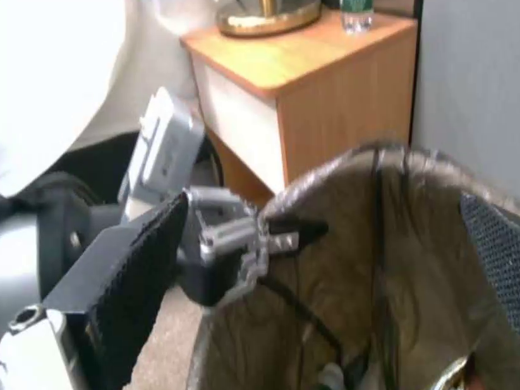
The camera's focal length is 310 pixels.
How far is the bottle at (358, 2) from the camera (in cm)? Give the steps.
Physical size ≈ 5.7 cm
Opposite edges: (340, 2), (372, 2)
Size in pixels = 372 − 340 = 32 px
Distance = focal length × physical size ÷ size in pixels = 310 × 5.7 ÷ 32 = 55.2 cm
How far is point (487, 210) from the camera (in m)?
0.102
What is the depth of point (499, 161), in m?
0.534
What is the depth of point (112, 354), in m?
0.074
